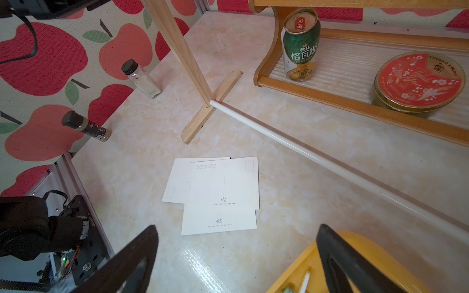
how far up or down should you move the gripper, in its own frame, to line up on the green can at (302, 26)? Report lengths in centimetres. Move 12.6 cm up.
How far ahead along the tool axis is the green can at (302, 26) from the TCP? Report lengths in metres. Roughly 0.263 m ahead of the tips.
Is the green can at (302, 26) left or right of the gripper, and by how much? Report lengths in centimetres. Around 10.8 cm right.
